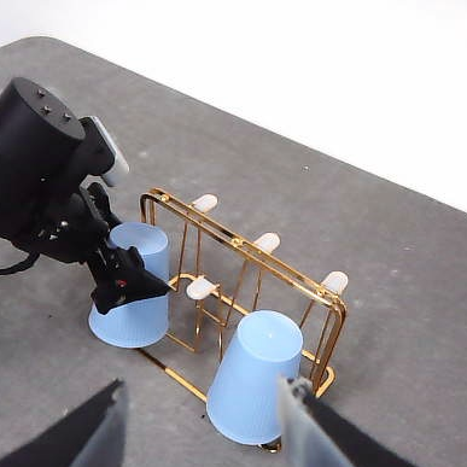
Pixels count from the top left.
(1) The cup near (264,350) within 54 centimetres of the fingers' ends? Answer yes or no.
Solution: Yes.
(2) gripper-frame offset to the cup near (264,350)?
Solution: Right 4.2 centimetres, down 13.2 centimetres, forward 27.2 centimetres.
